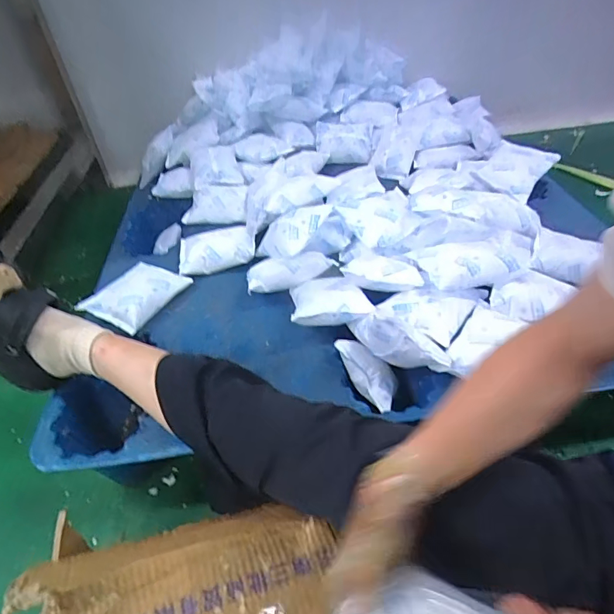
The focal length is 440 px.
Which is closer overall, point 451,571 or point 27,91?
point 451,571

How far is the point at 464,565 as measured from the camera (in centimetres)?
36.5

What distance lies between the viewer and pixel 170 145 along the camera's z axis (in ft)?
3.831

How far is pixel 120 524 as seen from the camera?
653 millimetres

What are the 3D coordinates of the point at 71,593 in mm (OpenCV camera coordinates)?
(-188, 228, 352)

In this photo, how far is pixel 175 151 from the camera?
1.154 metres

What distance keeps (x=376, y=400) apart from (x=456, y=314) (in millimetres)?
178

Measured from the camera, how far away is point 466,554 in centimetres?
36.8

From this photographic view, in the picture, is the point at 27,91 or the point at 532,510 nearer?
the point at 532,510

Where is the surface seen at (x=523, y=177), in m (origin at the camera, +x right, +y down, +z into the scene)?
(0.436, -0.261, 0.888)

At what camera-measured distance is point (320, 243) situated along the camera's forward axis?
2.593 feet

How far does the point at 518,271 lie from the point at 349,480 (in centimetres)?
43.5

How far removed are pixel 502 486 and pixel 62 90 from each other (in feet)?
4.785

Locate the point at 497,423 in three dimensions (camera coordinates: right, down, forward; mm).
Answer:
(161, 98, 371)

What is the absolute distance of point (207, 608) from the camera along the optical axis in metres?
0.366

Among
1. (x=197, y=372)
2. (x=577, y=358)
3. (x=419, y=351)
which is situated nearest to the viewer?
(x=577, y=358)

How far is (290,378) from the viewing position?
0.653m

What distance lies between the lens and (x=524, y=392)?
14.44 inches

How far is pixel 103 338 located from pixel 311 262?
347 millimetres

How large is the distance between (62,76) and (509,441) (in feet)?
4.689

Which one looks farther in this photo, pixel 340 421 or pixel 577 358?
pixel 340 421

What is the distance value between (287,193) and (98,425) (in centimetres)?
50.3

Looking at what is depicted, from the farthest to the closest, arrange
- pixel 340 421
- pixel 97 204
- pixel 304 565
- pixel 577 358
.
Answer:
pixel 97 204, pixel 340 421, pixel 304 565, pixel 577 358
